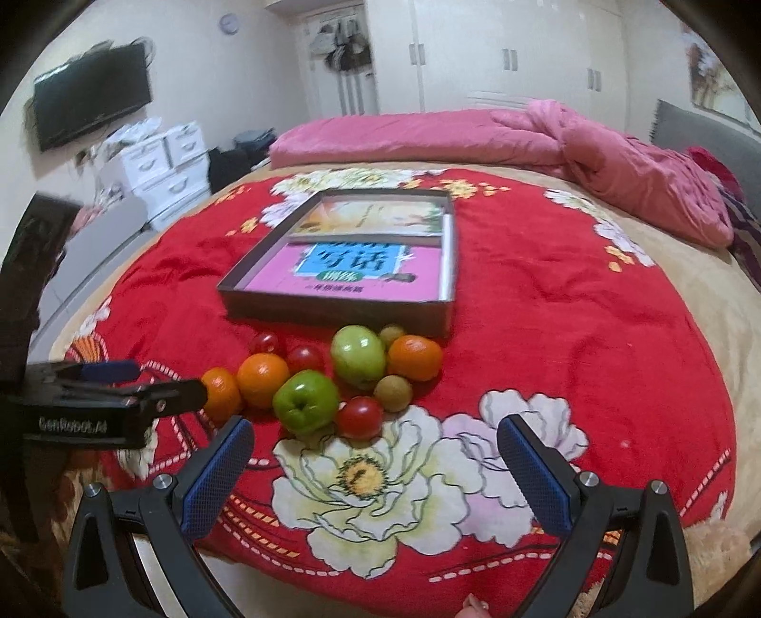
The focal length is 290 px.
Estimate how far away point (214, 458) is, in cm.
7.5
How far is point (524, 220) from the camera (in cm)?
36.9
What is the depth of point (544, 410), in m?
0.169
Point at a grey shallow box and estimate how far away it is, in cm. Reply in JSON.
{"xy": [429, 318], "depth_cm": 22.3}
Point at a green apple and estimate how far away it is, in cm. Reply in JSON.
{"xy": [305, 404], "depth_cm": 16.8}
